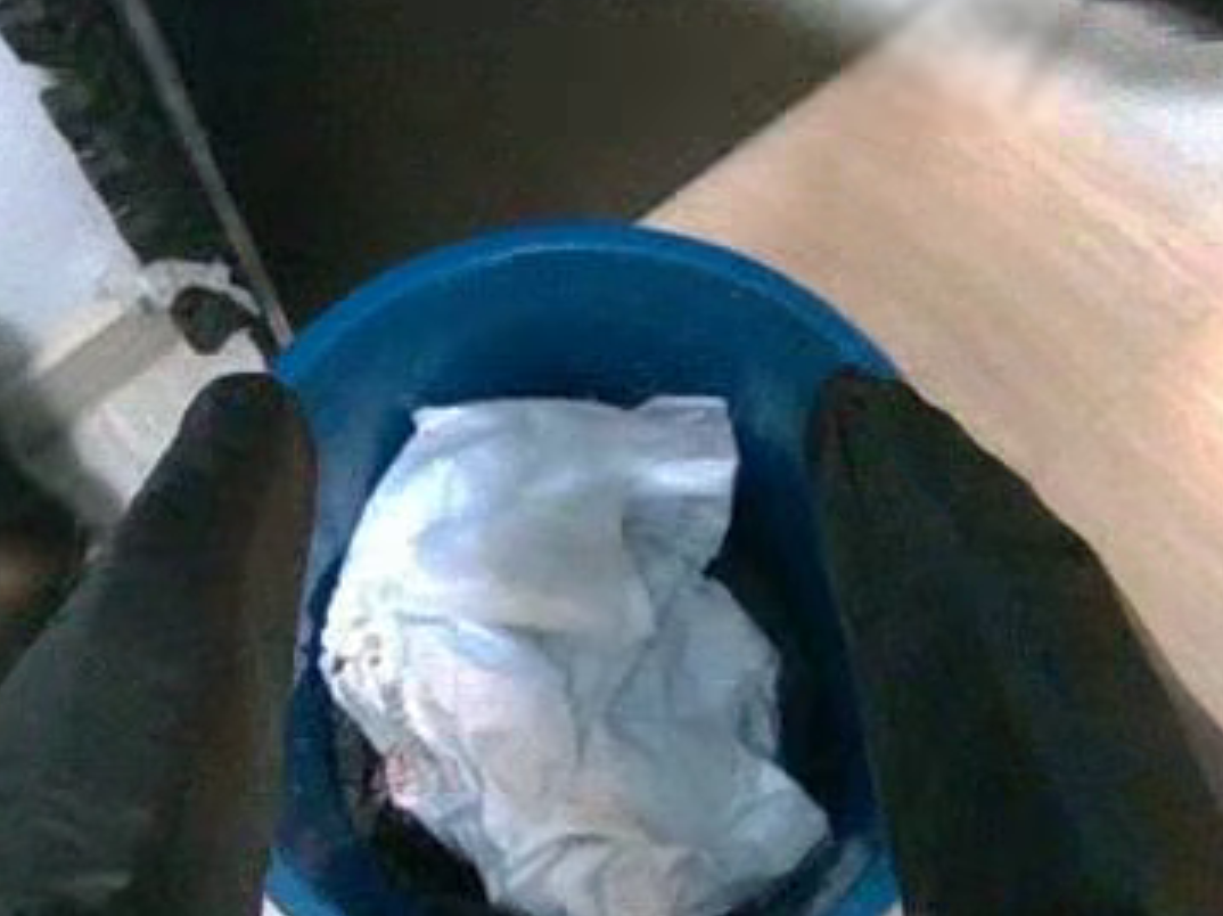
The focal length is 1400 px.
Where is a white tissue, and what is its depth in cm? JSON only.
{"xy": [558, 692], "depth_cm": 59.5}
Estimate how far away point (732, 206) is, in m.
0.872
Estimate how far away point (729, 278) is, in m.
0.560
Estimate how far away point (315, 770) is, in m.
0.591
